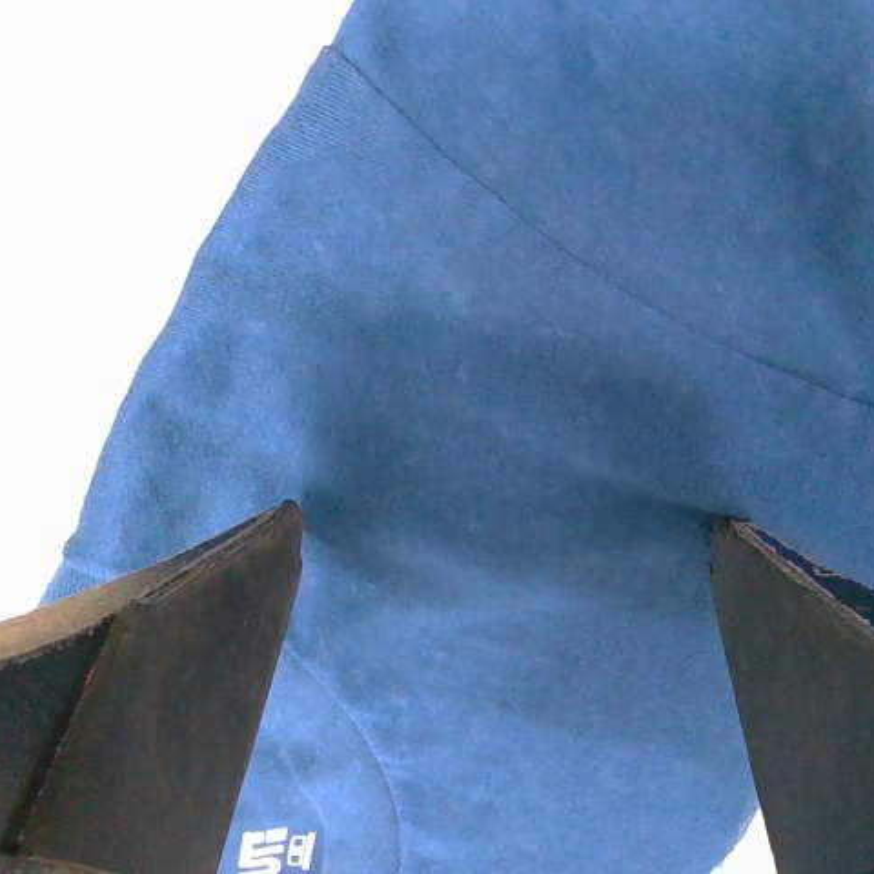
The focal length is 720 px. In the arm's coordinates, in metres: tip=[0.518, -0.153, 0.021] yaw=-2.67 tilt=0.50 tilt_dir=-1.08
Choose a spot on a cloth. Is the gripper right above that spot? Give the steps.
Cloth: at (569, 281)
Spot straight below the gripper: (504, 525)
Error right in the picture ≈ 0.012 m
Error up in the picture ≈ 0.050 m
Picture right, in the arm's axes = (cos(yaw), sin(yaw)) = (cos(-2.67), sin(-2.67)) = (-0.891, -0.454)
Picture up, in the arm's axes = (-sin(yaw), cos(yaw)) = (0.454, -0.891)
Move = error right * picture right + error up * picture up = 0.012 * (-0.891, -0.454) + 0.050 * (0.454, -0.891) = (0.012, -0.050) m
New position = tip + move = (0.518, -0.153) + (0.012, -0.050) = (0.530, -0.203) m
Length of the move = sqrt(0.012^2 + (-0.050)^2) = 0.051 m
Lined up (within 0.02 m)? 0.051 >= 0.02, so no
